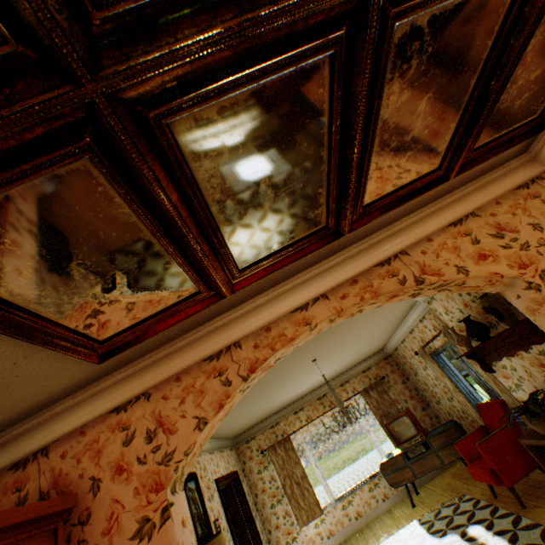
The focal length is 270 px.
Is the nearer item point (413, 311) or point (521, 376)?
point (521, 376)

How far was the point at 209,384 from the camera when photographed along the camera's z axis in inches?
81.9

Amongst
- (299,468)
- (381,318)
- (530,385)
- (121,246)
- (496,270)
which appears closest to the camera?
(121,246)

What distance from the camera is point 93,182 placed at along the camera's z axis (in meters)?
1.03

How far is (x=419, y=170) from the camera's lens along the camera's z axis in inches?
78.6

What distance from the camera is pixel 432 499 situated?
588cm

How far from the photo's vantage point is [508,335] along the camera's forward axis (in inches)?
139

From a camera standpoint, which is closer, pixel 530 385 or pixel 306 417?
pixel 530 385

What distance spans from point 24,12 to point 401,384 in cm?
953

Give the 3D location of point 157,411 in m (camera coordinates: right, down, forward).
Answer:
(-0.86, 1.04, 2.04)

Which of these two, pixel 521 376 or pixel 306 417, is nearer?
pixel 521 376

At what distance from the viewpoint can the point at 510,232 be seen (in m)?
2.35

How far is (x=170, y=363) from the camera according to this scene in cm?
216

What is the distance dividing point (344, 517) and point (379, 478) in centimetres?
128

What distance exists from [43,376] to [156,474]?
38.9 inches

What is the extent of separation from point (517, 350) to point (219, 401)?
387 centimetres

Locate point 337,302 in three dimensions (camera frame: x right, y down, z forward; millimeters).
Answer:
(540, 251, 2260)

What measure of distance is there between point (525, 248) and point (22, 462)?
4.25 meters

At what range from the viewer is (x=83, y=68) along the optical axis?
2.46ft

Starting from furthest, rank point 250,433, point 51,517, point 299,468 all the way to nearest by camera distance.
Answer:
point 250,433
point 299,468
point 51,517

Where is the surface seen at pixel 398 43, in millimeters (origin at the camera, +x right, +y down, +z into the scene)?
(543, -992, 1178)

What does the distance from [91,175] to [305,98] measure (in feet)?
3.00

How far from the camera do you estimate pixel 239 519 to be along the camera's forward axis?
20.9ft
